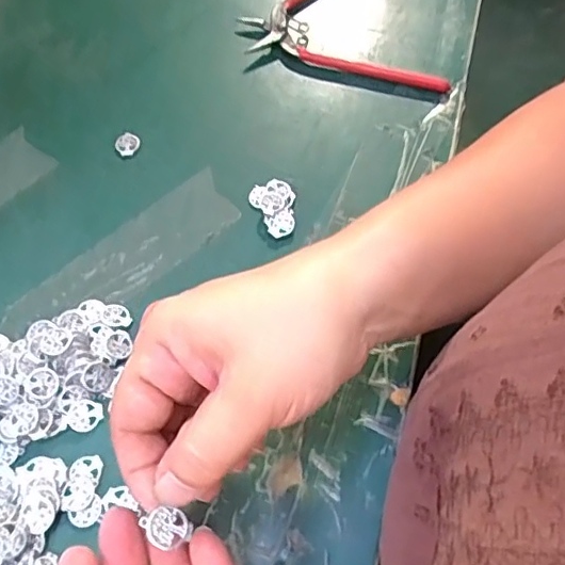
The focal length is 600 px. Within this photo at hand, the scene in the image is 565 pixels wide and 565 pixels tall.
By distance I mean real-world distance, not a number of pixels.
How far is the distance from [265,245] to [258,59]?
148mm

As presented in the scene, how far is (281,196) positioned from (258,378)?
0.570 feet

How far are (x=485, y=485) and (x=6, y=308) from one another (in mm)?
258

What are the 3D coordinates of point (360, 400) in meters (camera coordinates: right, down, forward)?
(0.039, 0.058, 0.297)

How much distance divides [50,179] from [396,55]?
0.806 ft

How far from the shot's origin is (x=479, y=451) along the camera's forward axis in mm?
193

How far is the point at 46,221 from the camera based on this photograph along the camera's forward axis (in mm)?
353

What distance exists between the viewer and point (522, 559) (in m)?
0.16

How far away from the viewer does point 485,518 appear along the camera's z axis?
180 millimetres

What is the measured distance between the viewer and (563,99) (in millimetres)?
290

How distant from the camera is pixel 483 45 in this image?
1388mm

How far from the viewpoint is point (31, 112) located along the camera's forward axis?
1.289ft

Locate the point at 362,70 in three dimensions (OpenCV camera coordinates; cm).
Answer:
(5.4, -14.1, 40.2)

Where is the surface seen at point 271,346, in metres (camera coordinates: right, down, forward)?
(-0.004, 0.022, 0.201)

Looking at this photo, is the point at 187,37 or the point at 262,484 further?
the point at 187,37

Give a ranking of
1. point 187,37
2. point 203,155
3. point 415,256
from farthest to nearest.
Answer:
1. point 187,37
2. point 203,155
3. point 415,256

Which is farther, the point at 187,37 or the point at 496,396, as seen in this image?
the point at 187,37

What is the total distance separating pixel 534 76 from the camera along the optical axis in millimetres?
1425

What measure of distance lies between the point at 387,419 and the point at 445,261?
9.4 cm

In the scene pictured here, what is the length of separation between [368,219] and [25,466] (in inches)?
7.61

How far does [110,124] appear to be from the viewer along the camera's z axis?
38.3 centimetres

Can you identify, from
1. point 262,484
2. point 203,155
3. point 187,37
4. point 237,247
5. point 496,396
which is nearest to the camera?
point 496,396

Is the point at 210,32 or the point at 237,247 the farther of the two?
the point at 210,32
